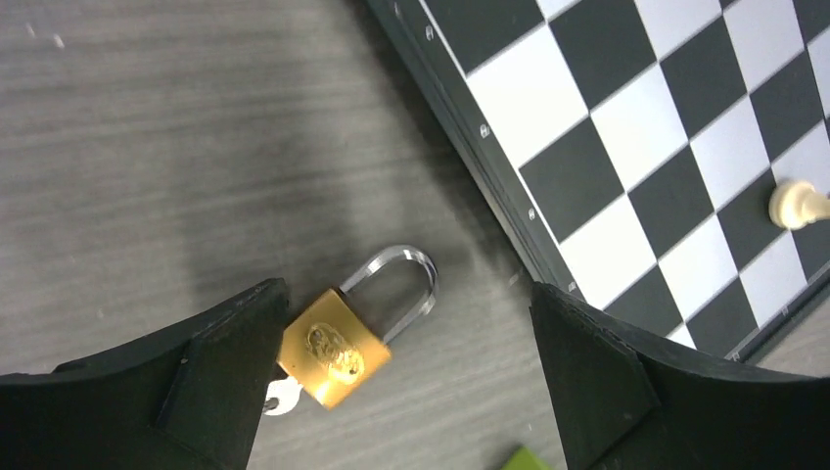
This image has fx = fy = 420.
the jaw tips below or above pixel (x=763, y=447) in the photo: Above.
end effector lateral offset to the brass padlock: Left by 1.0 in.
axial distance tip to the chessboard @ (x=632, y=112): 2.2 in.
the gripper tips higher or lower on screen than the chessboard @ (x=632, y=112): Lower.
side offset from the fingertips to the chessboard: Right by 3.4 in.
